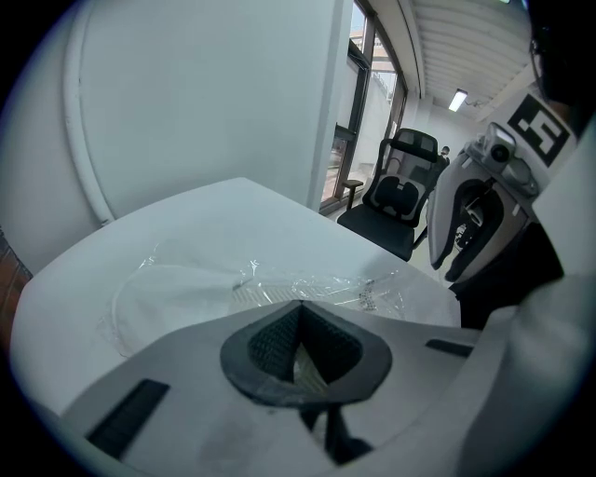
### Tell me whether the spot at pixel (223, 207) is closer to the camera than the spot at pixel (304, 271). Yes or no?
no

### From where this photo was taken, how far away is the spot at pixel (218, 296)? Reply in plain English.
127 mm or so.

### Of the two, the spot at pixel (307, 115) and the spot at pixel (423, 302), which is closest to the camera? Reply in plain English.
The spot at pixel (423, 302), by the look of it.

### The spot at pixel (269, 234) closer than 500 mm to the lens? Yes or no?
yes

